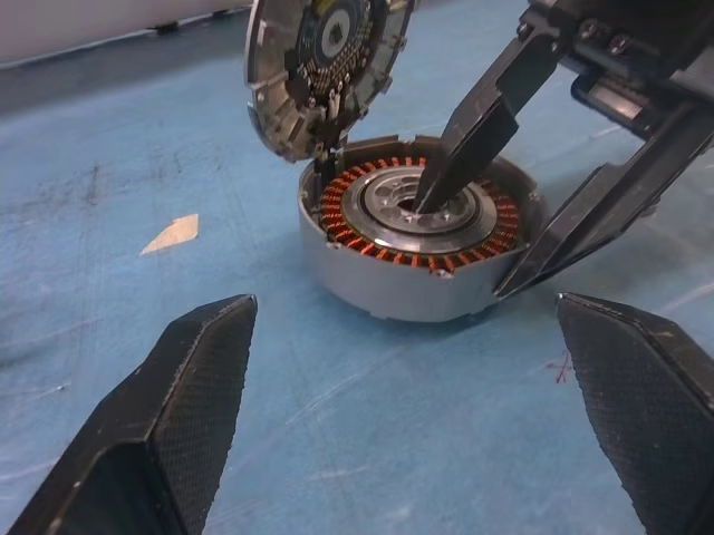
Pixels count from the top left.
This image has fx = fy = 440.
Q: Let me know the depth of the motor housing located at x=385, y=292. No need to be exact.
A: 15 cm
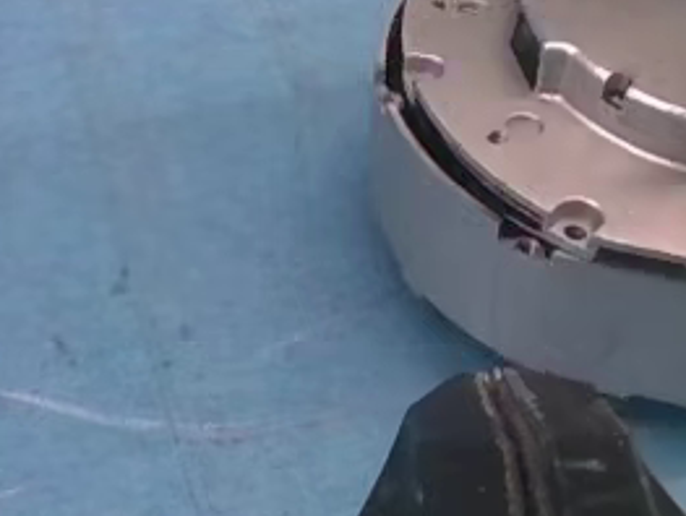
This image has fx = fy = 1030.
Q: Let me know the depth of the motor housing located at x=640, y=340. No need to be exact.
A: 14 cm
